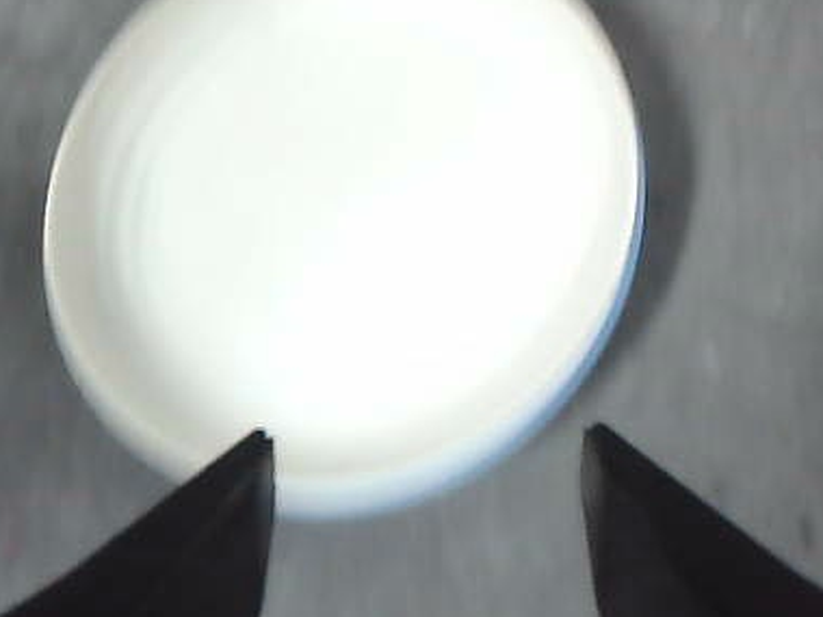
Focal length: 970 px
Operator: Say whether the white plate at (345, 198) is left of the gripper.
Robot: yes
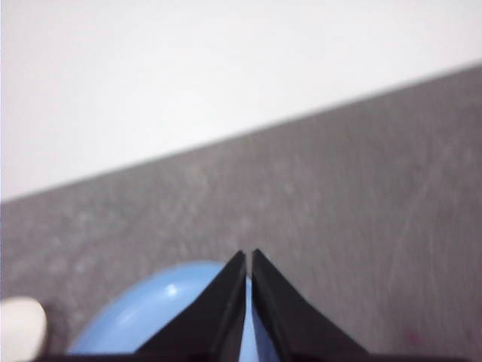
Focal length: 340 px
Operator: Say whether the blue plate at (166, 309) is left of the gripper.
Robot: yes
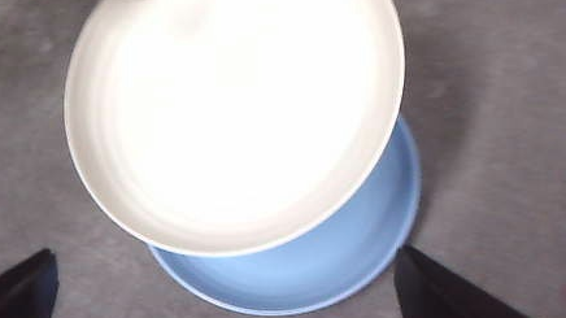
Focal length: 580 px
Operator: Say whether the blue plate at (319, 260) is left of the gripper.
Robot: no
